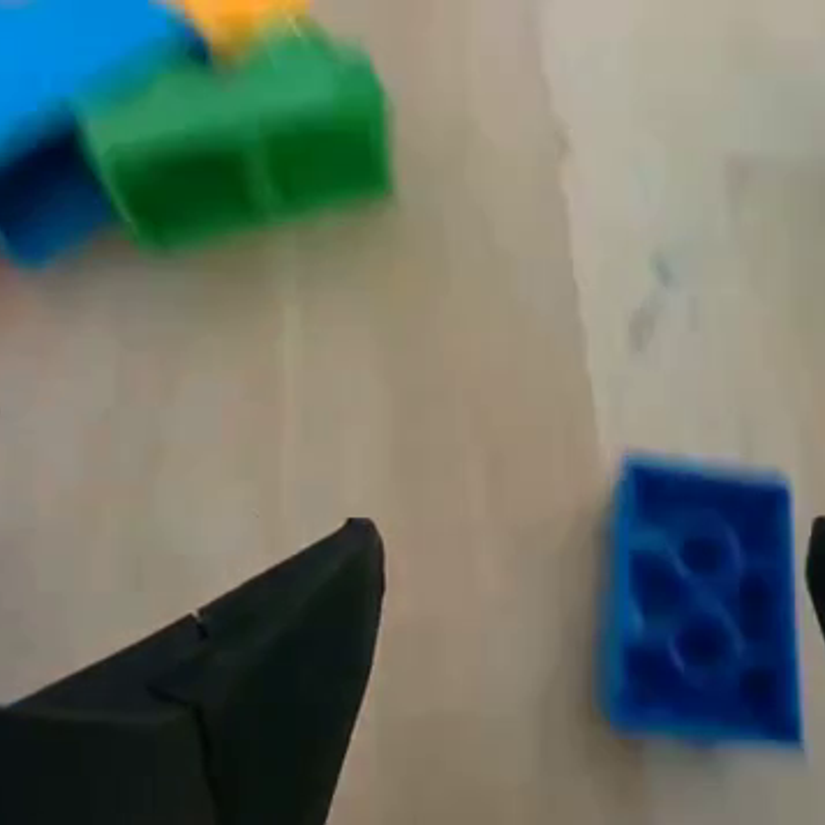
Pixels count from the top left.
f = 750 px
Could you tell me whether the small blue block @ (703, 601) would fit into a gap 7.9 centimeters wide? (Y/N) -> Y
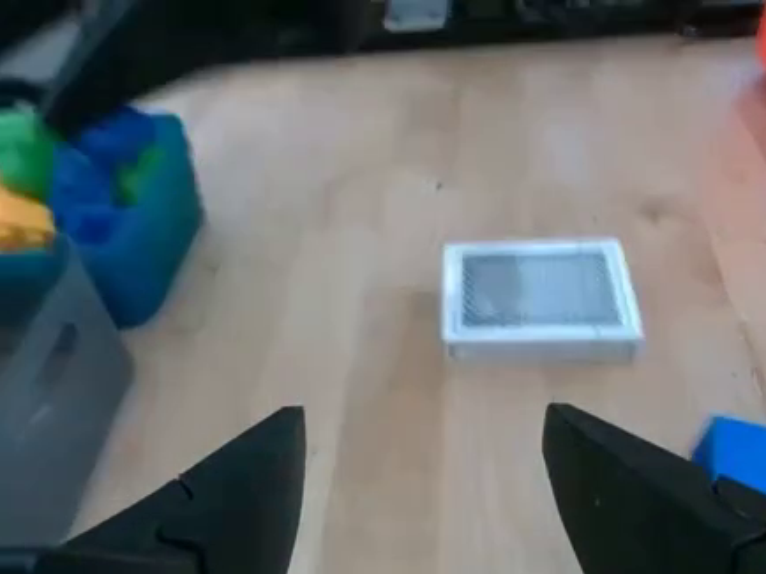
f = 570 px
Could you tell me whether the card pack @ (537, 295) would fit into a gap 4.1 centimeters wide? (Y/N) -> N
